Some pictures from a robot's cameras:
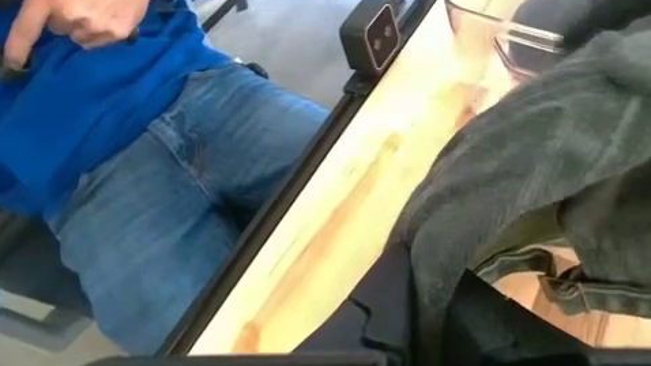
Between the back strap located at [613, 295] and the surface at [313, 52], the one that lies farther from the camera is the surface at [313, 52].
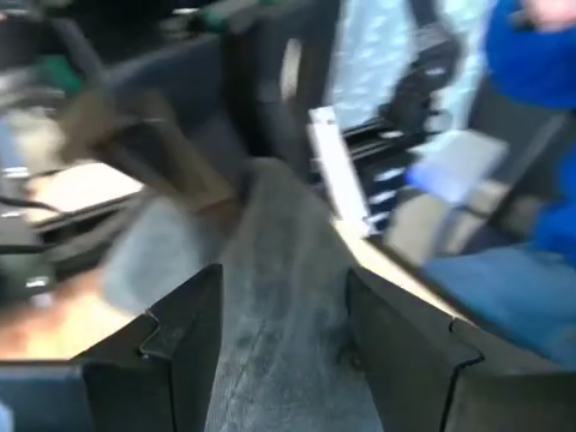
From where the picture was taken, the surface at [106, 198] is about 42.2 cm away.
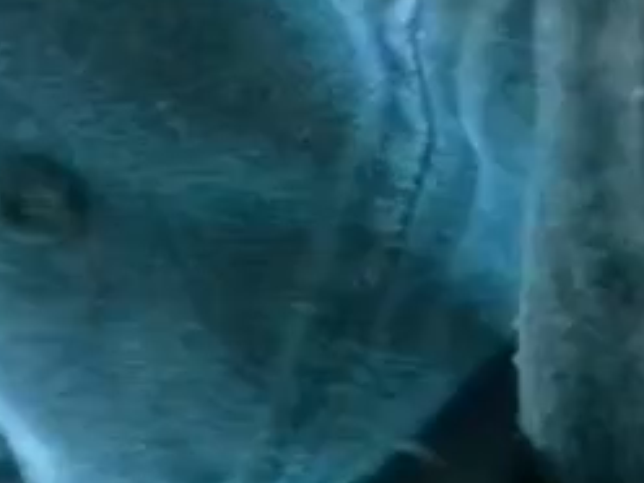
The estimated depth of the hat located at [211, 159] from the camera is 10.8 cm.
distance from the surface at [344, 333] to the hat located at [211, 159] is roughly 2.8 cm
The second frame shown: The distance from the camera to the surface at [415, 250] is 91.7 cm.
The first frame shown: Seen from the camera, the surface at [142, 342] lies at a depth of 53.2 cm.
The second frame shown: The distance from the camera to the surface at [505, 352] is 6.5 cm.
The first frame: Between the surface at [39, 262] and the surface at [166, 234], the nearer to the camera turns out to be the surface at [166, 234].
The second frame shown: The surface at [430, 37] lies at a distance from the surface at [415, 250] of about 50.5 cm.
